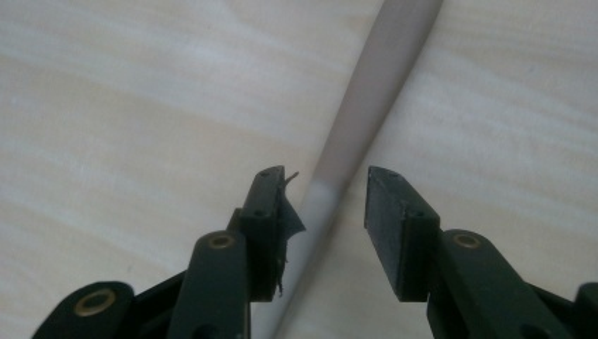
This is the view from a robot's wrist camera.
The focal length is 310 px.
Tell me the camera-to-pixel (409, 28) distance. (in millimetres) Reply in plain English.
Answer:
Somewhere near 131 millimetres.
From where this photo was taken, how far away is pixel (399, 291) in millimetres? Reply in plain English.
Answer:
Looks like 76 millimetres.
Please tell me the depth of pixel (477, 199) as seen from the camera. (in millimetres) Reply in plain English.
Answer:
Its depth is about 136 millimetres.
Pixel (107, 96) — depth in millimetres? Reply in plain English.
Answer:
The depth is 179 millimetres.
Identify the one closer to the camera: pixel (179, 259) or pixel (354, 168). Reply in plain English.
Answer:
Looks like pixel (354, 168).
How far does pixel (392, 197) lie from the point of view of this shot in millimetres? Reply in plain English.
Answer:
80 millimetres from the camera.
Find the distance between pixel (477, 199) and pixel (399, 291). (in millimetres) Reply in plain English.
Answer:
It's about 83 millimetres.
